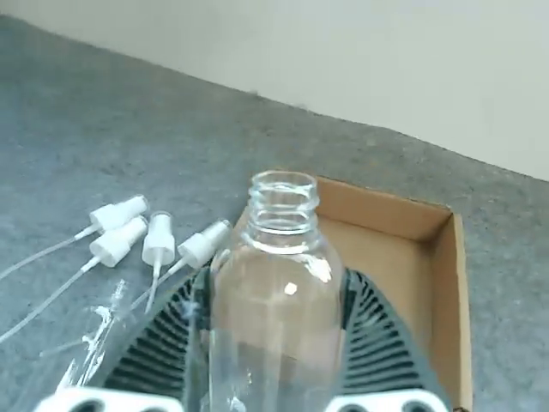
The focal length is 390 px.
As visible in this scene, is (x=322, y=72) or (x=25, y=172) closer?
(x=25, y=172)

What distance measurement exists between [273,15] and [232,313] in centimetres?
39.5

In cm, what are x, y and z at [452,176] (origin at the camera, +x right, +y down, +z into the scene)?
(17.1, -3.1, 39.6)

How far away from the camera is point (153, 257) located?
27.7cm

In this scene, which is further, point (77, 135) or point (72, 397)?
point (77, 135)

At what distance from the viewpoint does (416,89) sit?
0.408 m

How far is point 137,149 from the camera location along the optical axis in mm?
387

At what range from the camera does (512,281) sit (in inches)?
11.97

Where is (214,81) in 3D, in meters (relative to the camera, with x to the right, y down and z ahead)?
(-0.091, -0.162, 0.504)

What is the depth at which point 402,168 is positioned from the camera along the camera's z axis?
1.312 feet

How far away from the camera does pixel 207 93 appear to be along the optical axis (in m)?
0.482

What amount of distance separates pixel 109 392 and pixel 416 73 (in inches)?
15.99

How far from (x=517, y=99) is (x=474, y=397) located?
0.282 meters

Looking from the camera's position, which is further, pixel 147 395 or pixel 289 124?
pixel 289 124

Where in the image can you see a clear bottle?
[274, 318]

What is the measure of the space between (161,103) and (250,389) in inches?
15.85

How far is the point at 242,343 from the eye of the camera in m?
0.113

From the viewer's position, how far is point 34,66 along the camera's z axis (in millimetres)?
496
